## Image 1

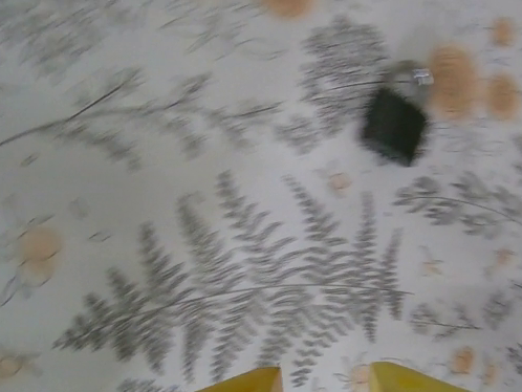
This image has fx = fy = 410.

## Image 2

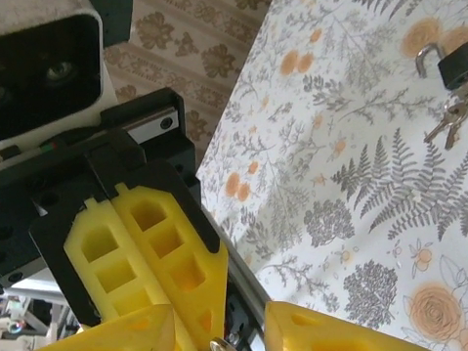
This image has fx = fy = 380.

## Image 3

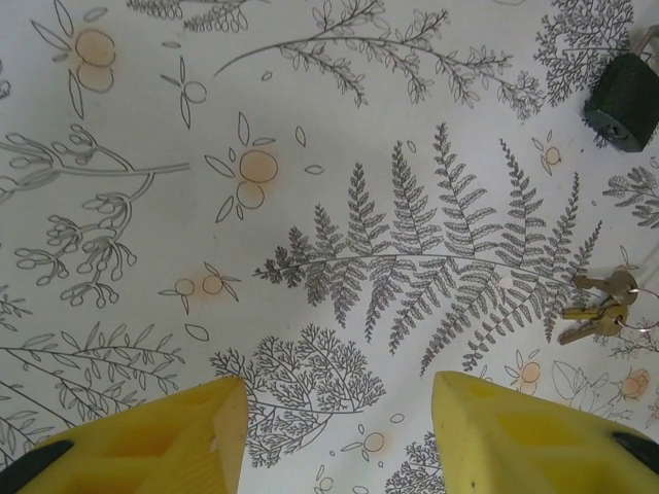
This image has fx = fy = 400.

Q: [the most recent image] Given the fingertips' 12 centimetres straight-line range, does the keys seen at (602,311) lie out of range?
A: Yep
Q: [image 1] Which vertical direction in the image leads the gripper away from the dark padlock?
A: Down
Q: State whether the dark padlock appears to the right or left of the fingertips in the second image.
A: Right
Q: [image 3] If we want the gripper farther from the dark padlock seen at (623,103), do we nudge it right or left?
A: Left
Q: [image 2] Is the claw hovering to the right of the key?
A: Nope
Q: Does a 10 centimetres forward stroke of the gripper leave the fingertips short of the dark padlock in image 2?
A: Yep
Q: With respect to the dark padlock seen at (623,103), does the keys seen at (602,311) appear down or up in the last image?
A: Down
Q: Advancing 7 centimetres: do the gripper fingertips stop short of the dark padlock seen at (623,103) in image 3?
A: Yep
